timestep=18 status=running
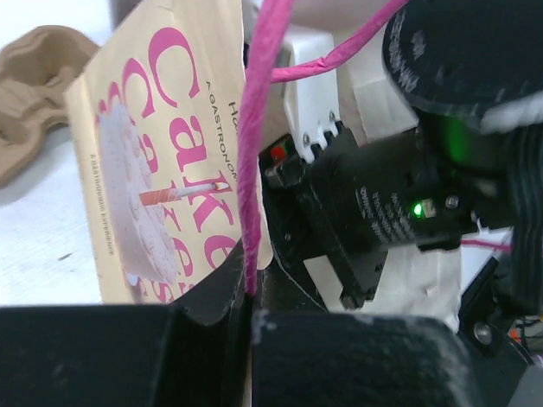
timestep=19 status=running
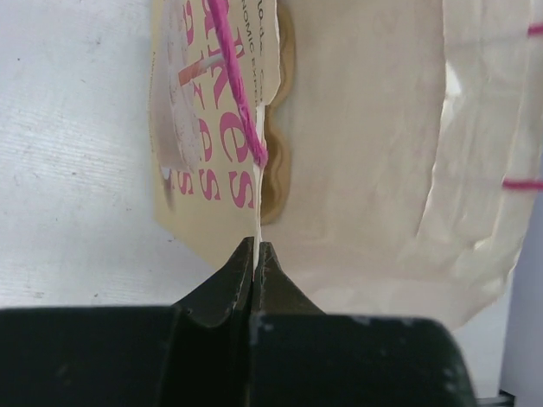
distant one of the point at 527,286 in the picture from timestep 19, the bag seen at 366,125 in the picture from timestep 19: The point at 527,286 in the picture from timestep 19.
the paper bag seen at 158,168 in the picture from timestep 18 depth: 18 centimeters.
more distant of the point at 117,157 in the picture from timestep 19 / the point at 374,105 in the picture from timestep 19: The point at 117,157 in the picture from timestep 19.
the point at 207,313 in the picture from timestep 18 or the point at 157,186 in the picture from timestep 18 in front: The point at 207,313 in the picture from timestep 18.
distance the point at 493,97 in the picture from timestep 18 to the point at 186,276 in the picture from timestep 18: 15 centimeters.
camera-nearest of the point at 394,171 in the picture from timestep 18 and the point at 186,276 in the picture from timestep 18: The point at 394,171 in the picture from timestep 18.
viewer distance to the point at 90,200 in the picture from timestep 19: 37 centimeters.
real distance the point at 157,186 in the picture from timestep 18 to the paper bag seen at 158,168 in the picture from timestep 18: 1 centimeter.
